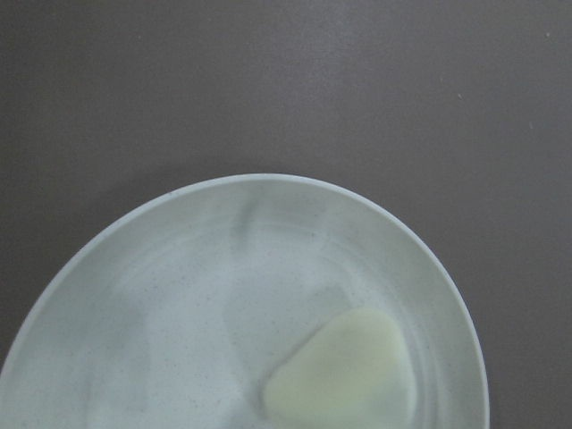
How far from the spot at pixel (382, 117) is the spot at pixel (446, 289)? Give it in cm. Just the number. 9.6
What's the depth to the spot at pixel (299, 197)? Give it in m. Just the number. 0.184
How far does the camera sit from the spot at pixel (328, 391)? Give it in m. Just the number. 0.192
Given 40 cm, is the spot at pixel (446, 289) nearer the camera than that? Yes
